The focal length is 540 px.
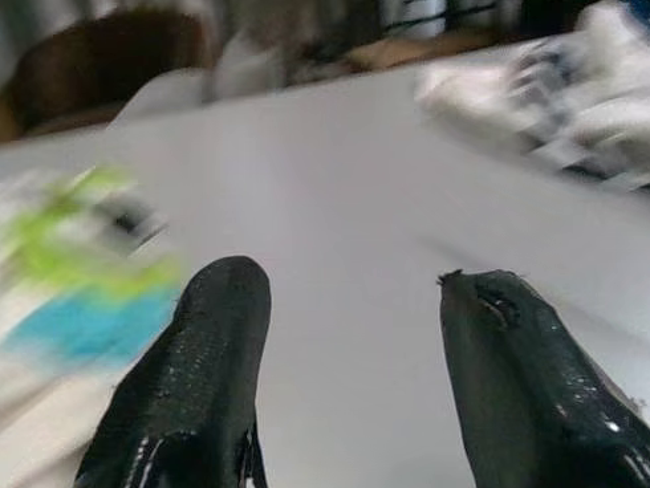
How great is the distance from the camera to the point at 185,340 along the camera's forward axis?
0.07 metres

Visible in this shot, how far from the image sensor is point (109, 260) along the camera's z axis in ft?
1.11

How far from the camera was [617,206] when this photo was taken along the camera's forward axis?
0.36 meters

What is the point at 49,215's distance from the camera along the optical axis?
39.1 centimetres

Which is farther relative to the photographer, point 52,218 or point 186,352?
point 52,218

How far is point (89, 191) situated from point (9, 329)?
17.0 cm

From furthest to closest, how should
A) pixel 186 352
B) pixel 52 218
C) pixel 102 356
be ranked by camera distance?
1. pixel 52 218
2. pixel 102 356
3. pixel 186 352

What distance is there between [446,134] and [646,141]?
172 millimetres

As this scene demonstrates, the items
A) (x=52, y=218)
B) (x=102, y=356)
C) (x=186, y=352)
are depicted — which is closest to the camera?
(x=186, y=352)

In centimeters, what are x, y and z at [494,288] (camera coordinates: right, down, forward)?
(2.6, 0.7, 8.4)

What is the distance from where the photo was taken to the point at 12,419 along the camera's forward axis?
21.9cm

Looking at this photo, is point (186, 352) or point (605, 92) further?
point (605, 92)

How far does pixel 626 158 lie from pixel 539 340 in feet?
1.22

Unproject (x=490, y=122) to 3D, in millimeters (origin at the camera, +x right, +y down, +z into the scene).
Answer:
(142, -104, 471)

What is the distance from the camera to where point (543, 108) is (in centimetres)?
46.7

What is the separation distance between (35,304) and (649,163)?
1.310ft

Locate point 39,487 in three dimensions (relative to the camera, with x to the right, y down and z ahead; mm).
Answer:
(-116, 99, 215)

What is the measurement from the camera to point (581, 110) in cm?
43.2

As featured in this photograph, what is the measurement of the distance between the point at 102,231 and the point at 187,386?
33.7cm

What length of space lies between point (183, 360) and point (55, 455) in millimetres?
182

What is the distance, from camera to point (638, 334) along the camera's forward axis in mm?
258

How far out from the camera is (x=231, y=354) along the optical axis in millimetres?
68

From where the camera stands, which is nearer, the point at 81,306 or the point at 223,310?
the point at 223,310
